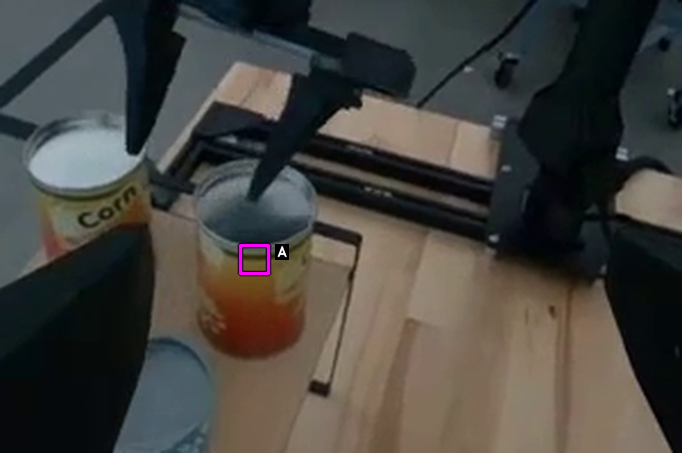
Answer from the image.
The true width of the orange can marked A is 2.3 inches.
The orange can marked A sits 14.9 inches from the camera.
